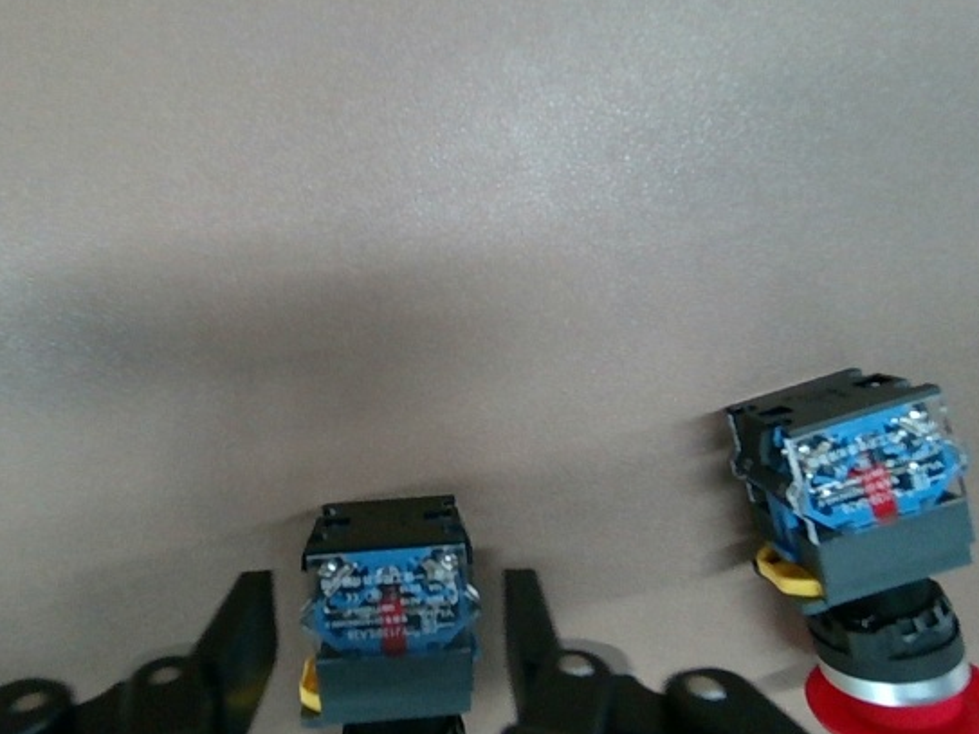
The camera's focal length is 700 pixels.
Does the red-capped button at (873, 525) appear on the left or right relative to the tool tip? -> Right, that's it.
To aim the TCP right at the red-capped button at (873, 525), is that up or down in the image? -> Needs to go up.
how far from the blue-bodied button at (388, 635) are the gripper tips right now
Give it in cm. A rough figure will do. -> Around 2 cm to the blue-bodied button at (388, 635).
